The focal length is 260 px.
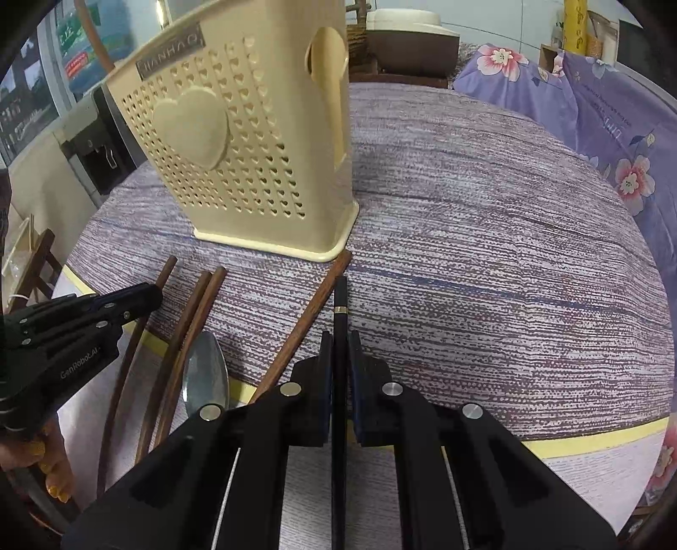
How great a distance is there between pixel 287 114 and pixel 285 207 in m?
0.057

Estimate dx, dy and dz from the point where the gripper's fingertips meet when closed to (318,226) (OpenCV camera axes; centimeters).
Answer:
(-1.3, -6.3, 1.6)

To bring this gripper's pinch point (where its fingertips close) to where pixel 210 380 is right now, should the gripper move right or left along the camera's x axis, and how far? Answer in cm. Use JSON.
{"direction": "left", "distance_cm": 6.4}

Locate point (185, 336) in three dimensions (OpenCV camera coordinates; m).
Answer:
(-0.099, 0.041, 0.143)

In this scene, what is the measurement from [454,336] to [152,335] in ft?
0.642

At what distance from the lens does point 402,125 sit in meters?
0.275

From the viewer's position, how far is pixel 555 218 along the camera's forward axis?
6.43 inches

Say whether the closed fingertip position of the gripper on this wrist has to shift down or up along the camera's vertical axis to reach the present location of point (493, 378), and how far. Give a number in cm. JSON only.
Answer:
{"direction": "down", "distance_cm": 1.8}

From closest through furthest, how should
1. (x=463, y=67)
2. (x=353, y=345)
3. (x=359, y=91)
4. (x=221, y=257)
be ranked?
(x=353, y=345), (x=221, y=257), (x=359, y=91), (x=463, y=67)

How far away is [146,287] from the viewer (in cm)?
14.1

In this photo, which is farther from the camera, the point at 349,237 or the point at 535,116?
the point at 535,116

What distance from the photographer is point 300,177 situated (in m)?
0.115

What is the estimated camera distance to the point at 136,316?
128mm

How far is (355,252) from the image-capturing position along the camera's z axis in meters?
0.168

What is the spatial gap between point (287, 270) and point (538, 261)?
17.7 cm

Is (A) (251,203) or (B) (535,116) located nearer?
(A) (251,203)

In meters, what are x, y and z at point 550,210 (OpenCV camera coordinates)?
(0.187, -0.055, 0.169)

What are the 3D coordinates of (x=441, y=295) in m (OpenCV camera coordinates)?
(0.059, 0.013, 0.142)

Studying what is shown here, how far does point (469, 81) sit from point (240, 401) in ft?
2.397

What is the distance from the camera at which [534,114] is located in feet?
1.330

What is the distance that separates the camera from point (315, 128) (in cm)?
9.8

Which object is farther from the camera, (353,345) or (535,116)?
(535,116)

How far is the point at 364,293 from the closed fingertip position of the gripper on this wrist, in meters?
0.035

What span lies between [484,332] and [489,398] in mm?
37

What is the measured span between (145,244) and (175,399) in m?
0.166

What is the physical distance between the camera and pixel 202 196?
153 mm

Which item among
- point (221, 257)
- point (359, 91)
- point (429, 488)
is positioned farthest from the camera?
point (359, 91)
